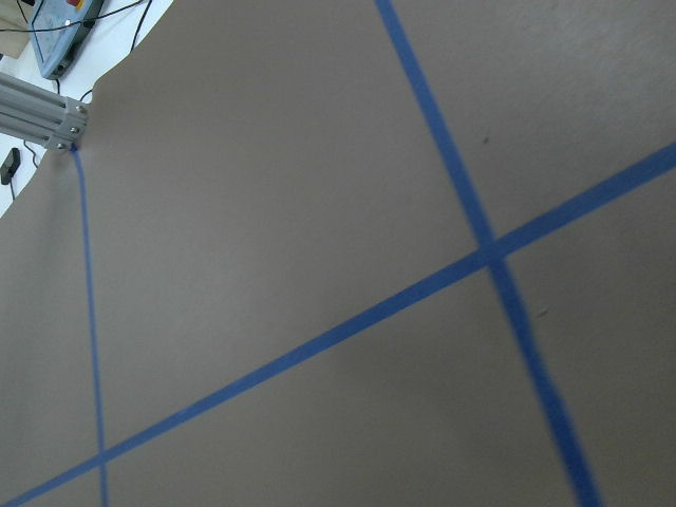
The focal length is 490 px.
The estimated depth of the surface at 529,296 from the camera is 0.24 metres.
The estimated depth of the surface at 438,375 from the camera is 0.26 metres.
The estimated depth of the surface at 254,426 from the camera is 0.33 metres.
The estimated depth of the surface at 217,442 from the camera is 0.35 metres.
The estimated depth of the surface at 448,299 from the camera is 0.27 metres.
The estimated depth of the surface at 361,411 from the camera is 0.29 metres.
